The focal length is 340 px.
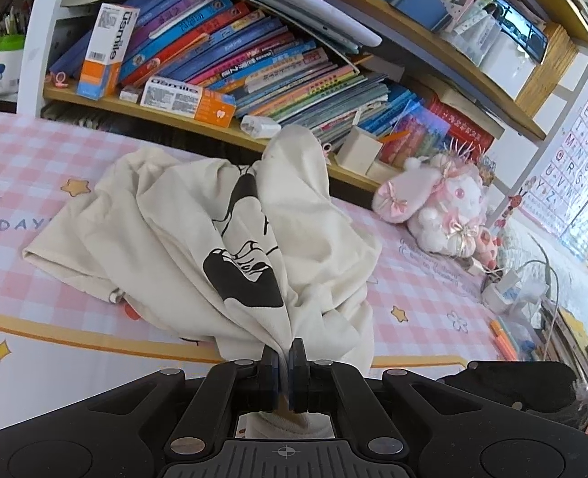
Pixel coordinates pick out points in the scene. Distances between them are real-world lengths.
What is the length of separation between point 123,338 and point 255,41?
0.46m

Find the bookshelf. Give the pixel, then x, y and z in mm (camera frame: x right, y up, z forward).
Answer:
[205, 127], at (-131, 168, 471)

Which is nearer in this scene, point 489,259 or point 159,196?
point 159,196

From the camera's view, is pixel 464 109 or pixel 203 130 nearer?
pixel 203 130

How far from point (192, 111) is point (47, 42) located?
258mm

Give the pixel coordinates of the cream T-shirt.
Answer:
[215, 234]

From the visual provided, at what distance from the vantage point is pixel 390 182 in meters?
0.57

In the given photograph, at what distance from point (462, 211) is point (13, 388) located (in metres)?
0.63

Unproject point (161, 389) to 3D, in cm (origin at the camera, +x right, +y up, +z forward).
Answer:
(-3.5, -3.9, 7.8)

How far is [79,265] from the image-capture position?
23.4cm

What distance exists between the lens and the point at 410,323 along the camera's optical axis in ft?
1.24

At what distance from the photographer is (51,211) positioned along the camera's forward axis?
0.26m

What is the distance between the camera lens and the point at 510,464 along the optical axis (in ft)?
0.14

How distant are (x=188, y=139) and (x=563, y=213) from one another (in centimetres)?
149.7

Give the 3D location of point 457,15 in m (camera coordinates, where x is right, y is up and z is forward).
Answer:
(0.248, 0.346, 0.387)

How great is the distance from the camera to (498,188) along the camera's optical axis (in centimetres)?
66.0

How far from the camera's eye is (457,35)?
40.5 centimetres

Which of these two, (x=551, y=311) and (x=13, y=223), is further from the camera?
(x=551, y=311)

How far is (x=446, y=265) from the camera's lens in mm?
568
